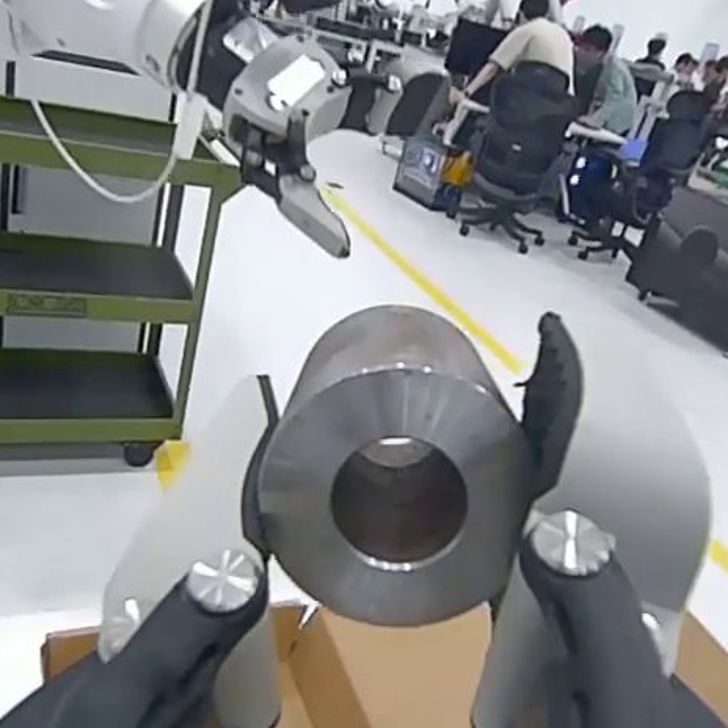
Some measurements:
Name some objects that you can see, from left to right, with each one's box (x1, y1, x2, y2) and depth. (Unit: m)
- black office chair: [460, 63, 574, 254]; 3.656 m
- black office chair: [570, 91, 712, 260]; 3.712 m

